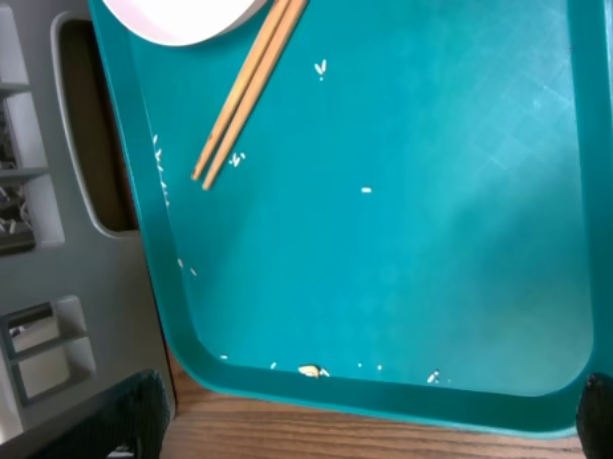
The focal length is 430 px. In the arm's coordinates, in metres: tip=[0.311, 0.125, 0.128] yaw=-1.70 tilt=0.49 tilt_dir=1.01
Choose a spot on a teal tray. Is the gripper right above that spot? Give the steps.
Teal tray: pixel (451, 272)
Going straight down, the gripper lands at: (489, 253)
Error right in the picture ≈ -0.019 m
Error up in the picture ≈ -0.012 m
Picture right, in the arm's axes = (cos(yaw), sin(yaw)) = (cos(-1.70), sin(-1.70)) = (-0.129, -0.992)
Picture up, in the arm's axes = (-sin(yaw), cos(yaw)) = (0.992, -0.129)
Move = error right × picture right + error up × picture up = -0.019 × (-0.129, -0.992) + (-0.012) × (0.992, -0.129) = (-0.009, 0.020) m
Target = tip + move = (0.311, 0.125) + (-0.009, 0.020) = (0.302, 0.145) m
Length of the move = √((-0.009)² + 0.020²) = 0.022 m
Lined up (within 0.02 m)? 0.022 ≥ 0.02, so no
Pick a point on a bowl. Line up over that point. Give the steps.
Bowl: pixel (171, 21)
Going straight down, the gripper lands at: (489, 253)
Error right in the picture ≈ -0.195 m
Error up in the picture ≈ 0.123 m
Picture right, in the arm's axes = (cos(yaw), sin(yaw)) = (cos(-1.70), sin(-1.70)) = (-0.129, -0.992)
Picture up, in the arm's axes = (-sin(yaw), cos(yaw)) = (0.992, -0.129)
Move = error right × picture right + error up × picture up = -0.195 × (-0.129, -0.992) + 0.123 × (0.992, -0.129) = (0.147, 0.178) m
Target = tip + move = (0.311, 0.125) + (0.147, 0.178) = (0.458, 0.303) m
Length of the move = √(0.147² + 0.178²) = 0.231 m
Lined up already (within 0.02 m)? 0.231 ≥ 0.02, so no
